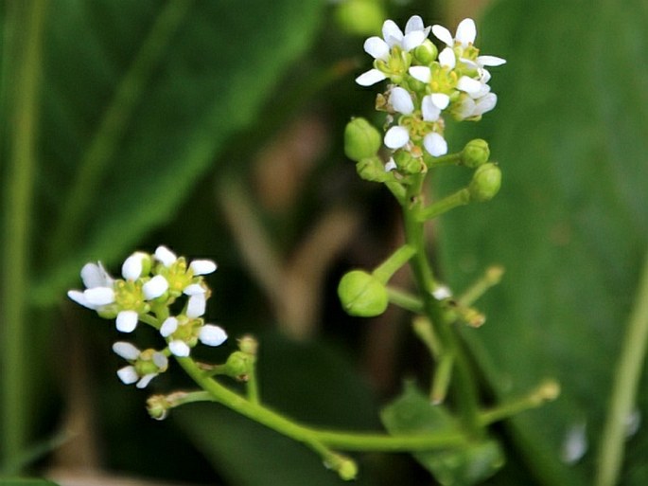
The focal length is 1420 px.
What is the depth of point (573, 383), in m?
0.148
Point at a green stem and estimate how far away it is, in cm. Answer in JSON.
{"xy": [316, 435], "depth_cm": 11.2}
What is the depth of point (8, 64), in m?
0.144
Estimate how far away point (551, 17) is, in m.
0.146
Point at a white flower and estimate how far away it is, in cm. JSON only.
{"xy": [391, 42], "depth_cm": 10.3}
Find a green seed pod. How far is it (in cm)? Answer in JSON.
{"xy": [362, 294], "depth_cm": 10.3}
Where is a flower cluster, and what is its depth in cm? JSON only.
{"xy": [152, 307], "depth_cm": 10.5}
